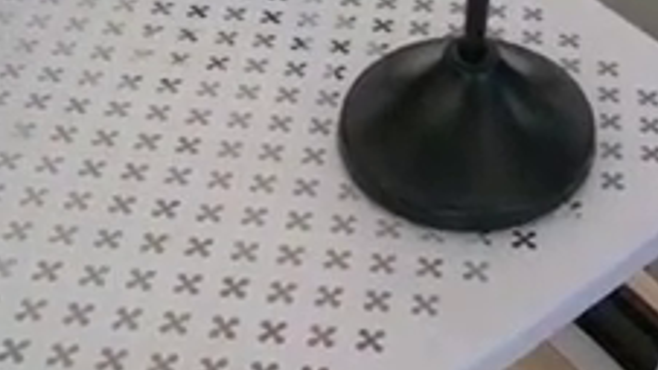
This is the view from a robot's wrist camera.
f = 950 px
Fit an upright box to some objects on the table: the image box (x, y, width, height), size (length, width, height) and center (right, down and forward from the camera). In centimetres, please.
- black round base stand: [338, 38, 256, 192], [6.4, 4.3, 2.6], [3.5, -1.1, 24.0] cm

